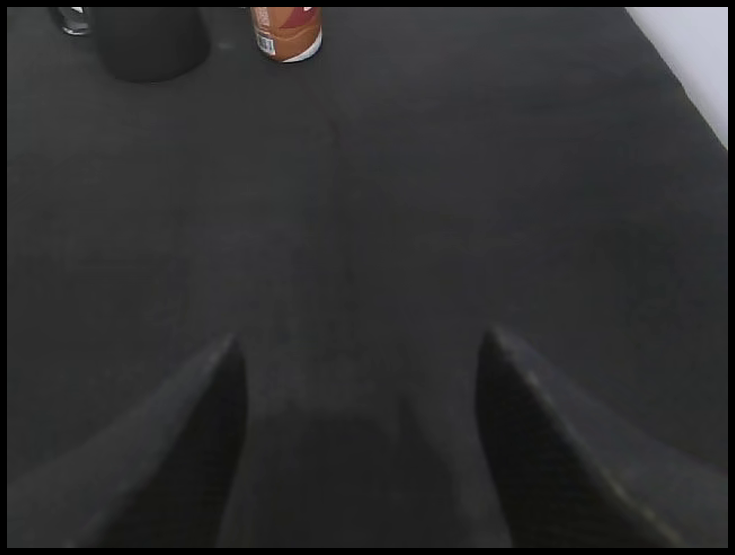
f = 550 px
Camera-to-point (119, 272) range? approximately 32 cm
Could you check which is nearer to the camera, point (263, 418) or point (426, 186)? point (263, 418)
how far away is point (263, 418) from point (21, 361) approximately 13 cm
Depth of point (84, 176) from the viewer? approximately 37 cm
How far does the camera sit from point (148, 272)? approximately 32 cm
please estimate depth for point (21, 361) approximately 29 cm
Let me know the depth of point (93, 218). approximately 35 cm
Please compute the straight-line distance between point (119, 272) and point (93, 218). approximately 5 cm
